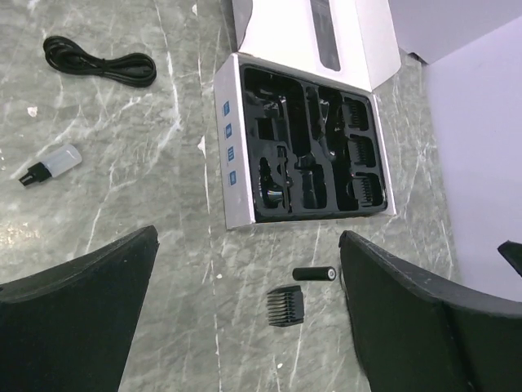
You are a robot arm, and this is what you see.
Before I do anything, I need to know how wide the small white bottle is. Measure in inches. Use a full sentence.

From the image, the width of the small white bottle is estimated at 0.8 inches.

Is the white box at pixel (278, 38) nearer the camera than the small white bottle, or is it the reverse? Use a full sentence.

Comparing the white box at pixel (278, 38) and the small white bottle, the smaller distance from the camera belongs to the small white bottle.

